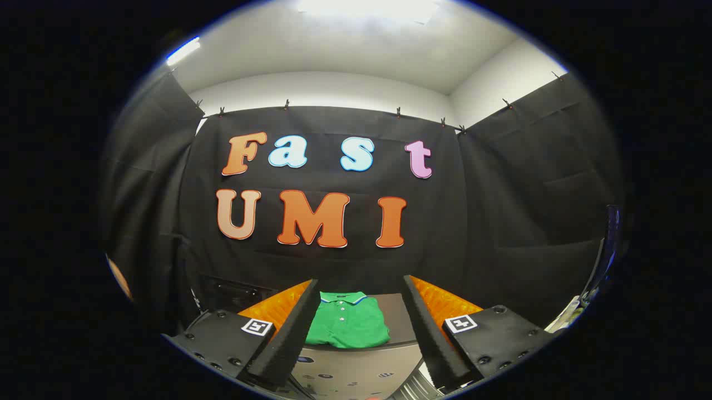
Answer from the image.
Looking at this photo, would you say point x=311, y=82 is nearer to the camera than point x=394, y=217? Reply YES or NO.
NO.
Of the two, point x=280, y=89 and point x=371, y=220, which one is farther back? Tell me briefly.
It would be point x=280, y=89.
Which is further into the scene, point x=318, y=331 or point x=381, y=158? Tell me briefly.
My answer is point x=381, y=158.
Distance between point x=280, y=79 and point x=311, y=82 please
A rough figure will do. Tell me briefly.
Around 16 inches, point to point.
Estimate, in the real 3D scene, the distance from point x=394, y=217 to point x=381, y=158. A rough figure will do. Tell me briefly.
17 inches
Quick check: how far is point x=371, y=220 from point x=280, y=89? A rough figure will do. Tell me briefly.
~77 inches
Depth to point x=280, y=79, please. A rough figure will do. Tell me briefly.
Roughly 59 inches from the viewpoint.
